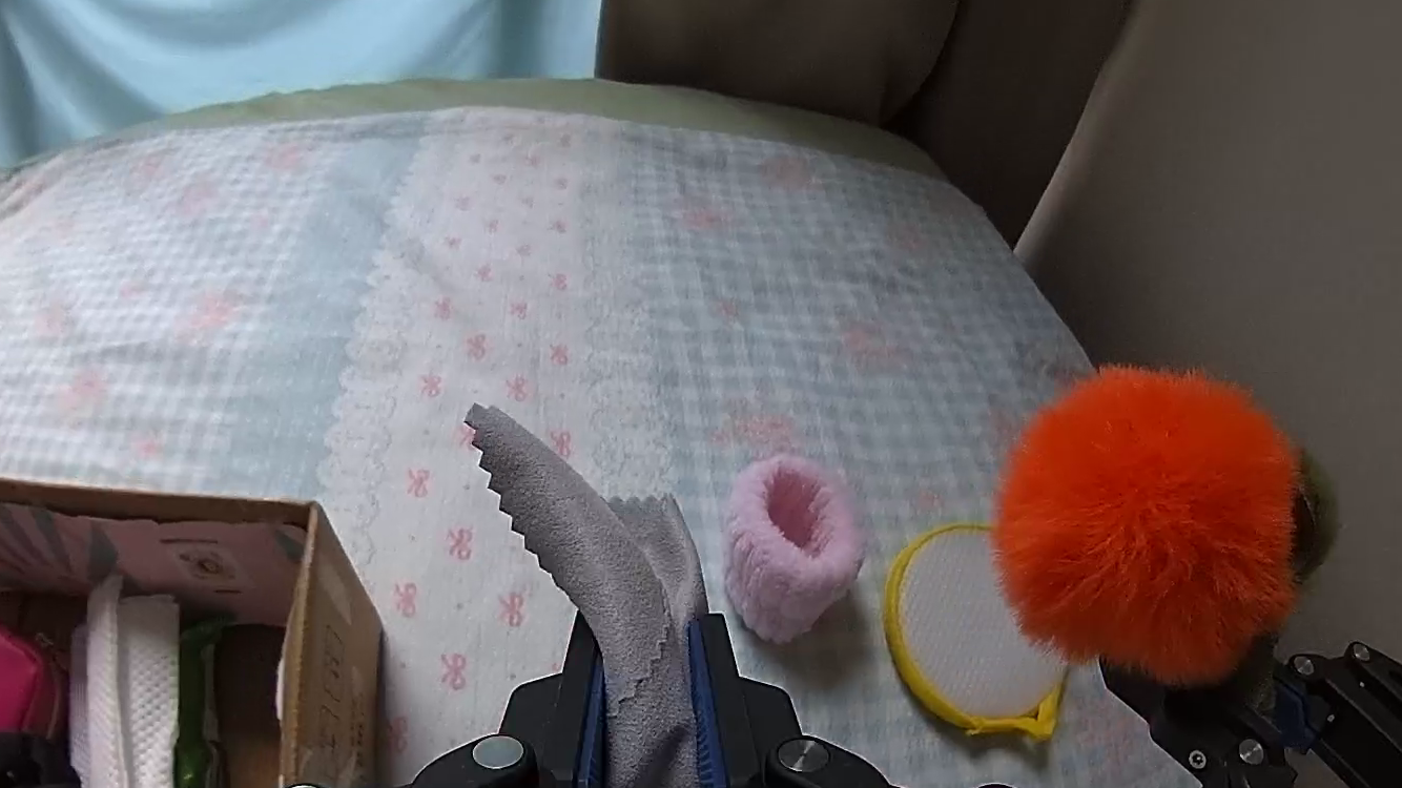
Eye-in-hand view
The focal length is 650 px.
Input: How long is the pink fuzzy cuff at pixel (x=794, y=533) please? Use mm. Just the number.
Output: 78
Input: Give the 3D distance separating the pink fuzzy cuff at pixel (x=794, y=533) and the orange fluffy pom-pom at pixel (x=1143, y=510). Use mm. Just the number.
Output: 190
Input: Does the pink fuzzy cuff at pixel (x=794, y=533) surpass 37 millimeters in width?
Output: Yes
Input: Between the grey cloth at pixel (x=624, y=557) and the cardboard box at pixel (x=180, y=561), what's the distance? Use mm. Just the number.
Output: 190
